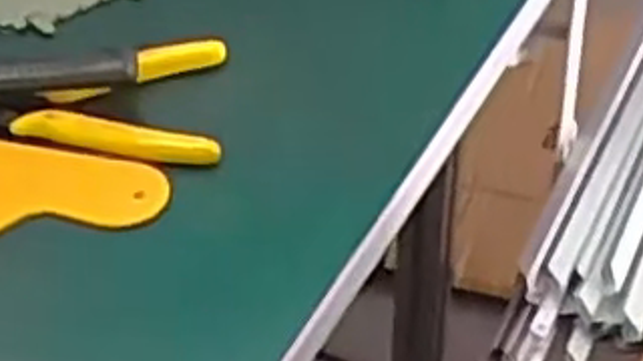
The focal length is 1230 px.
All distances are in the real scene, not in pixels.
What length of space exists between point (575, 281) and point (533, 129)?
2.867 ft

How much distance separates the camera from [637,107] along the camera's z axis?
74.8cm

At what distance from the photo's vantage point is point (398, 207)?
49.2 cm

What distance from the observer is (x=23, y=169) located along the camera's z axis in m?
0.514

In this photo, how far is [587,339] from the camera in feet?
2.178

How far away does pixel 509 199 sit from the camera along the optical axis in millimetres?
1508

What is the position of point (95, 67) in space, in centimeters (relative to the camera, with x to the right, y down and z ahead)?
(-9.7, -4.9, 52.6)

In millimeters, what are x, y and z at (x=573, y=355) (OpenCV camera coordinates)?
(133, 93, 664)

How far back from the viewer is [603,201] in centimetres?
70.6

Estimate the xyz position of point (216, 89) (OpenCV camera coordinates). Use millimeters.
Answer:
(-48, -42, 560)

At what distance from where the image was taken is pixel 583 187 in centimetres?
70.9

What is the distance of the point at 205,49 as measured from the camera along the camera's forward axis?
552 mm

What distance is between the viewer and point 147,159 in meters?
0.507
